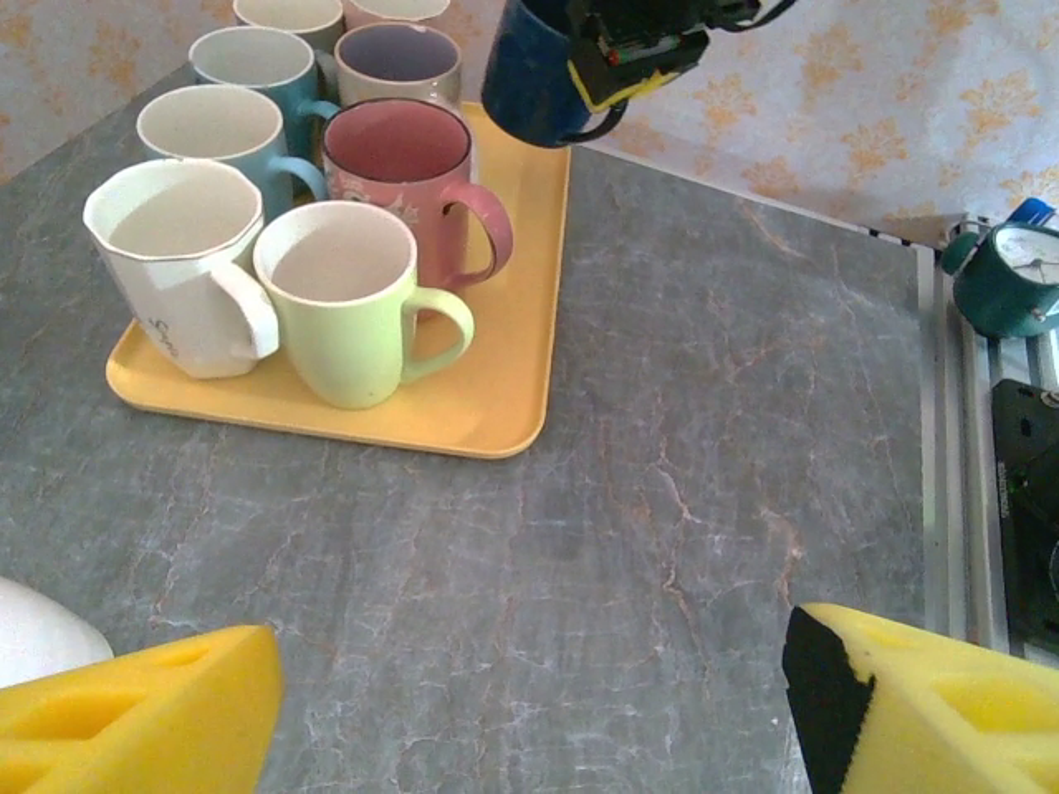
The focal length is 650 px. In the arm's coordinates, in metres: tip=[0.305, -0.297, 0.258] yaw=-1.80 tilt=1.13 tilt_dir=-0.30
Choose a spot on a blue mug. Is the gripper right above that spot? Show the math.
Blue mug: pixel (531, 100)
Going straight down, the gripper lands: below the picture
Error right in the picture: about 0.018 m
Error up in the picture: about 0.391 m
Picture right, in the arm's axes = (cos(yaw), sin(yaw)) = (cos(-1.80), sin(-1.80)) = (-0.227, -0.974)
Picture up, in the arm's axes = (-sin(yaw), cos(yaw)) = (0.974, -0.227)
Move = error right * picture right + error up * picture up = 0.018 * (-0.227, -0.974) + 0.391 * (0.974, -0.227) = (0.377, -0.106) m
Goal = tip + move = (0.305, -0.297) + (0.377, -0.106) = (0.682, -0.403) m
Distance to move = sqrt(0.377^2 + (-0.106)^2) = 0.392 m
Lined up (within 0.02 m)? 0.392 >= 0.02, so no
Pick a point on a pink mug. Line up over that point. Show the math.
Pink mug: pixel (394, 153)
Going straight down, the gripper lands: below the picture
Error right in the picture: about -0.069 m
Error up in the picture: about 0.354 m
Picture right, in the arm's axes = (cos(yaw), sin(yaw)) = (cos(-1.80), sin(-1.80)) = (-0.227, -0.974)
Picture up, in the arm's axes = (-sin(yaw), cos(yaw)) = (0.974, -0.227)
Move = error right * picture right + error up * picture up = -0.069 * (-0.227, -0.974) + 0.354 * (0.974, -0.227) = (0.360, -0.013) m
Goal = tip + move = (0.305, -0.297) + (0.360, -0.013) = (0.665, -0.310) m
Distance to move = sqrt(0.360^2 + (-0.013)^2) = 0.360 m
Lined up to begin with (within 0.02 m)? 0.360 >= 0.02, so no
